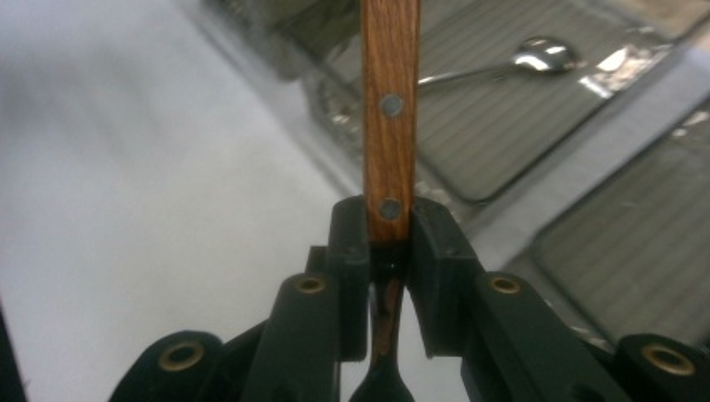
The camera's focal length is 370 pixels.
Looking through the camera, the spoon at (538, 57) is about 27.8 cm away.
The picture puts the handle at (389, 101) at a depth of 7.9 cm.
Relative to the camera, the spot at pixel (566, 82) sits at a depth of 27.0 cm.
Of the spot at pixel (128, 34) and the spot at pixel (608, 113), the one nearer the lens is the spot at pixel (608, 113).
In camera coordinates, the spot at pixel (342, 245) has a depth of 7.4 cm.
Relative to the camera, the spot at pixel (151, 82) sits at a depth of 30.1 cm.
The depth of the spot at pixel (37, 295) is 23.0 cm.
